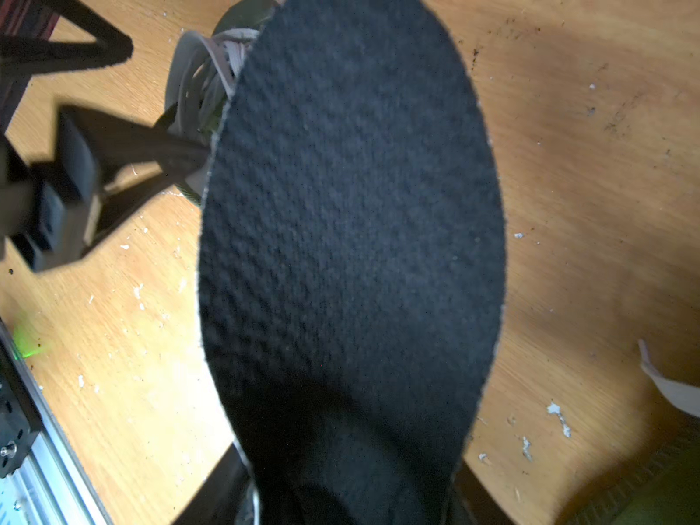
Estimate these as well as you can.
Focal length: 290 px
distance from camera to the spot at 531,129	18cm
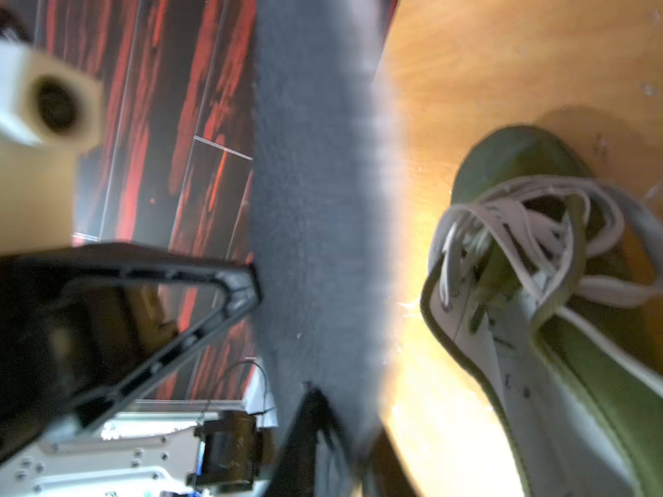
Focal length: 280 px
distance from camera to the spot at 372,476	6cm
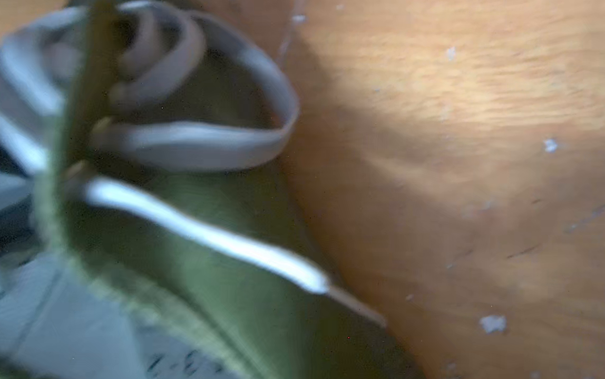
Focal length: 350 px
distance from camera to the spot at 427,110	12cm
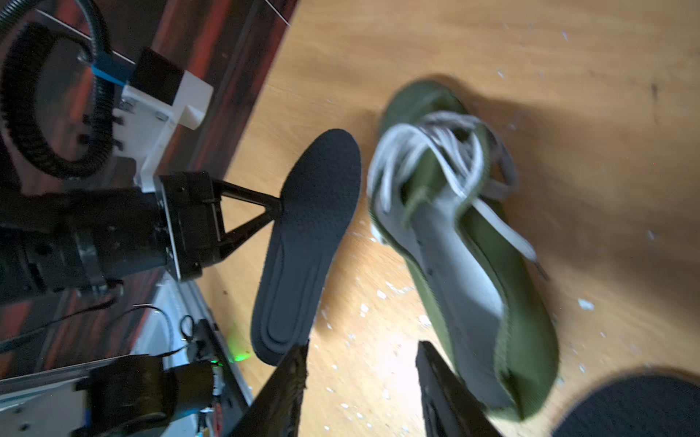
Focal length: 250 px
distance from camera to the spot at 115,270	14cm
